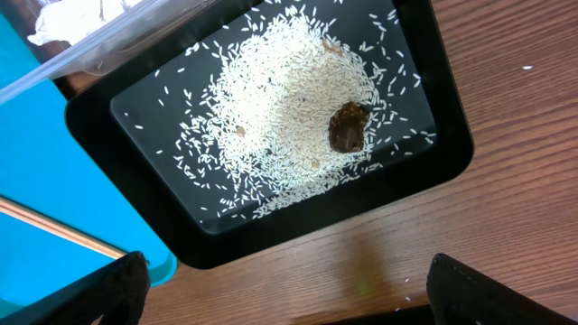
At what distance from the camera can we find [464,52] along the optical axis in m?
0.220

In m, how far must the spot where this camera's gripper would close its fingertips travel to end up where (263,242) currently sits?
0.189

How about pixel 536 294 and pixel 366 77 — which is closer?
pixel 366 77

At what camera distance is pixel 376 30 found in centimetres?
21.6

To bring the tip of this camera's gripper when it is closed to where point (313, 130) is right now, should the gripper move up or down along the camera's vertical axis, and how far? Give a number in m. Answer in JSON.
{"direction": "up", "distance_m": 0.061}

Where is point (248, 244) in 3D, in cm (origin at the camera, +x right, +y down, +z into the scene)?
(-3.7, 8.0, 28.4)

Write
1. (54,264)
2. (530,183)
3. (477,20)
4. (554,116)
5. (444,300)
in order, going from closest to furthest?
(444,300), (477,20), (554,116), (530,183), (54,264)

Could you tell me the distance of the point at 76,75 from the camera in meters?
0.251

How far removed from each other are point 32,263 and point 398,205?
1.418 ft

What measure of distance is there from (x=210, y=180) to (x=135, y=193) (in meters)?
0.067

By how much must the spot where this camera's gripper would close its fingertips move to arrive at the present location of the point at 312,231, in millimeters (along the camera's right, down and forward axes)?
(24, 28, 166)

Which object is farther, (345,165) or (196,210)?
(196,210)

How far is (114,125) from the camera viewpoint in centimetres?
26.1

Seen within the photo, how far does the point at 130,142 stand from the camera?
0.270 meters

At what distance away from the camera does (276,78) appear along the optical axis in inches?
9.27

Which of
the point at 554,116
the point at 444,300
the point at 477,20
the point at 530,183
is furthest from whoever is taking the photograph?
the point at 530,183

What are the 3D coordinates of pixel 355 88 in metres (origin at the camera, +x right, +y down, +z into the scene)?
(0.055, -0.058, 0.234)

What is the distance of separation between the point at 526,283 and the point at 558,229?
7.1 centimetres

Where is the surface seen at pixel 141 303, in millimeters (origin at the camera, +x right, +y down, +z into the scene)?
(-46, 46, 93)

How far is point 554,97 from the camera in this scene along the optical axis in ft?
0.749

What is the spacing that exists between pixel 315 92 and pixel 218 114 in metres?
0.085

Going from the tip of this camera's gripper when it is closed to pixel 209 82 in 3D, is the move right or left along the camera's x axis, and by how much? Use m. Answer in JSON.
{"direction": "left", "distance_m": 0.063}

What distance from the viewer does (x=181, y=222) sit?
29.7 centimetres

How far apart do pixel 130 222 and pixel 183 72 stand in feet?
0.584

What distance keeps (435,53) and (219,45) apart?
0.158 meters

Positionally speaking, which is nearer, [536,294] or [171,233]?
[171,233]

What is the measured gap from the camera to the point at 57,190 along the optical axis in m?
0.304
